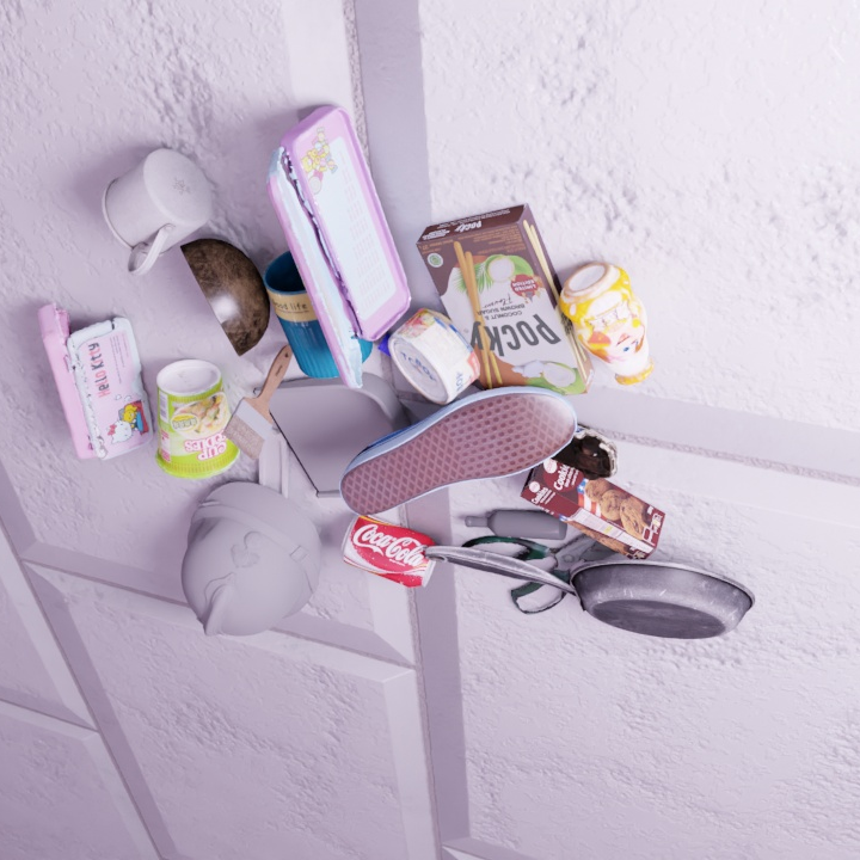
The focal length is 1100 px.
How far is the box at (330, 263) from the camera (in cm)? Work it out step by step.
Edge pixels: (279, 146), (361, 382)
Actual span ≈ 21.7 cm
Span in the image = √((361 - 279)² + (382 - 146)²) = 250 px
Distance = focal length · actual span / span in the image = 1100 · 21.7 / 250 = 95.5 cm
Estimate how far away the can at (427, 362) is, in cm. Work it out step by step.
Edge pixels: (401, 323), (460, 395)
Actual span ≈ 8.8 cm
Span in the image = √((460 - 401)² + (395 - 323)²) = 93 px
Distance = focal length · actual span / span in the image = 1100 · 8.8 / 93 = 104.1 cm
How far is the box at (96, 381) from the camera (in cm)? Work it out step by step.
Edge pixels: (52, 303), (91, 458)
Actual span ≈ 18.7 cm
Span in the image = √((91 - 52)² + (458 - 303)²) = 160 px
Distance = focal length · actual span / span in the image = 1100 · 18.7 / 160 = 128.6 cm
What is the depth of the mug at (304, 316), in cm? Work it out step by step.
Edge pixels: (273, 260), (365, 361)
Actual span ≈ 13.3 cm
Span in the image = √((365 - 273)² + (361 - 260)²) = 137 px
Distance = focal length · actual span / span in the image = 1100 · 13.3 / 137 = 106.8 cm
